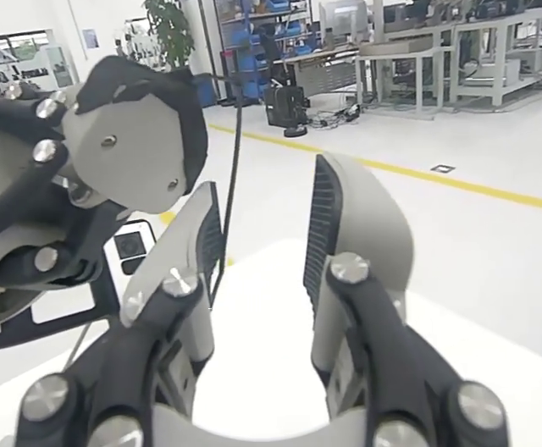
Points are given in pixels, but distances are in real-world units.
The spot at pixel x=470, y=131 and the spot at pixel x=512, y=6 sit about 1.373 m from each other.
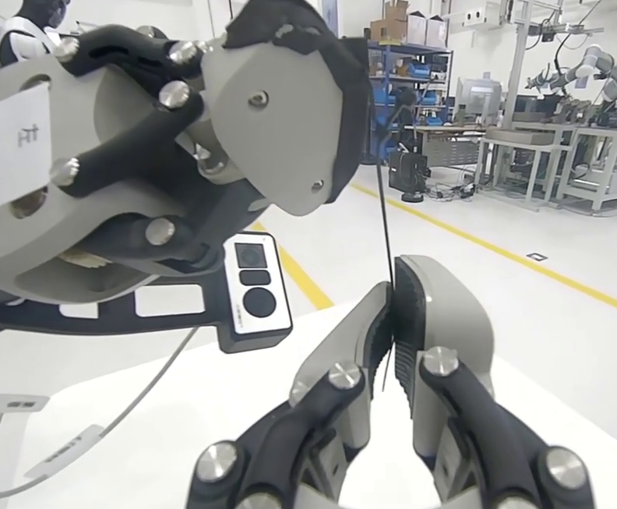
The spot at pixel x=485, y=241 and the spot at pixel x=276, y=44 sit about 2.951 m from each other.
